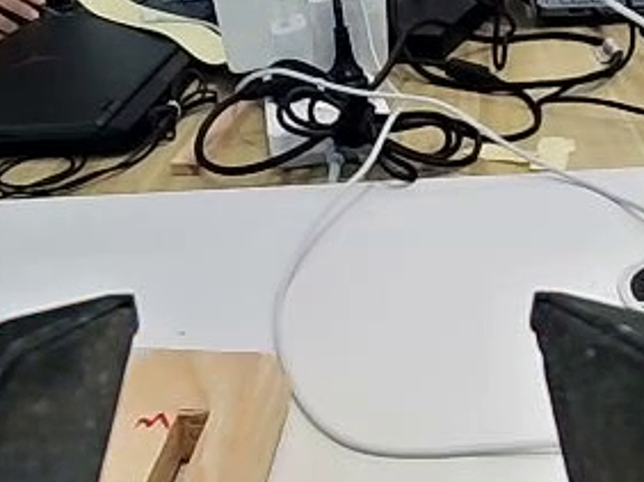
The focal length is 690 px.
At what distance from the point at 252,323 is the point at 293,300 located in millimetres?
26

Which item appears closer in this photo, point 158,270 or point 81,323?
point 81,323

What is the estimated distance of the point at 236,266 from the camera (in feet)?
1.299

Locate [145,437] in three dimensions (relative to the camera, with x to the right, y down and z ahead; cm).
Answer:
(-7.3, 8.2, 28.4)

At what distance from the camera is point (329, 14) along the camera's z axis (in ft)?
1.768

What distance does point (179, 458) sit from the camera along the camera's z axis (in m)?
0.280

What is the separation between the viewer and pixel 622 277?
1.135ft

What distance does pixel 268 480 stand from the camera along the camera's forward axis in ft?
0.885

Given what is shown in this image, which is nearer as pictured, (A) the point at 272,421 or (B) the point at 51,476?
(B) the point at 51,476

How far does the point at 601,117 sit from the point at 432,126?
13.4 cm

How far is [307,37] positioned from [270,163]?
127 millimetres

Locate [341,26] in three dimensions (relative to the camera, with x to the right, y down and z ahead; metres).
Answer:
(0.015, -0.163, 0.535)

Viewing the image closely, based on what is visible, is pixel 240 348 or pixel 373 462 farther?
pixel 240 348

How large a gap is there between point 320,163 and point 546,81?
218 mm

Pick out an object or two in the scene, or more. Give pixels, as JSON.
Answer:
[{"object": "white cable", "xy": [446, 453]}]

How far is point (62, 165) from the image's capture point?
0.563 m

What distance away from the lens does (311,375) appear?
316 millimetres

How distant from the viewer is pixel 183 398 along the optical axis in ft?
0.988
